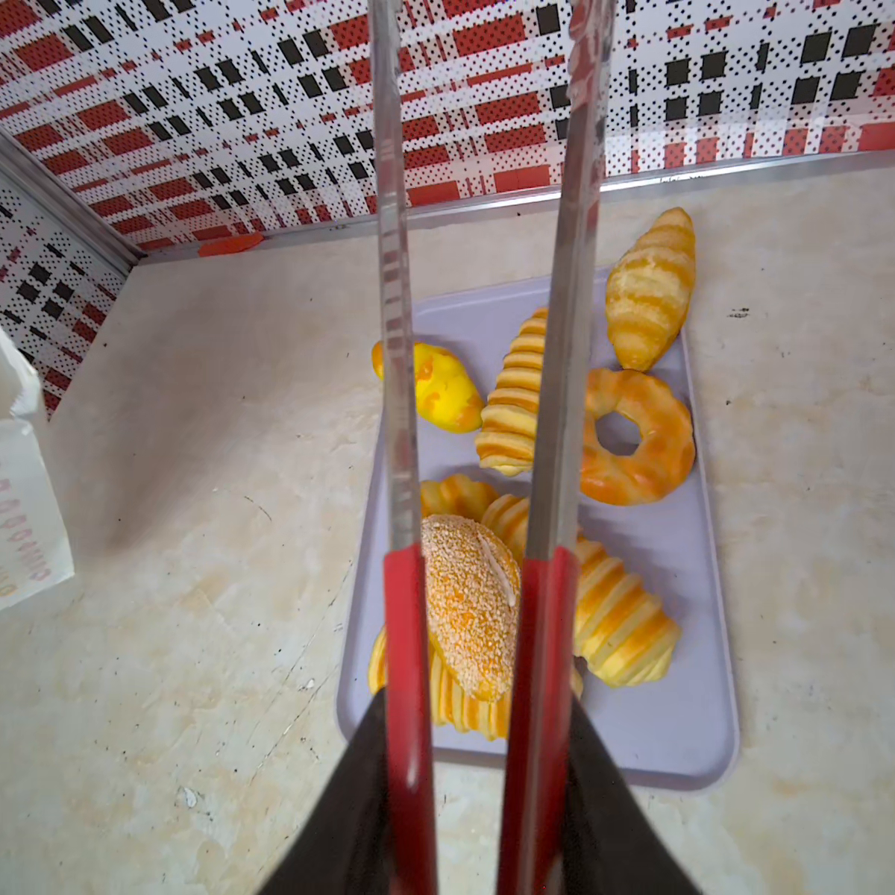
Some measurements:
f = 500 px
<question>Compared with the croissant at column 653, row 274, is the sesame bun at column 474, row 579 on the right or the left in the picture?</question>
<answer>Left.</answer>
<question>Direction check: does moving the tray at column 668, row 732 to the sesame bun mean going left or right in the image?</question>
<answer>Left.</answer>
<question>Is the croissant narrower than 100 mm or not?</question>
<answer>Yes.</answer>
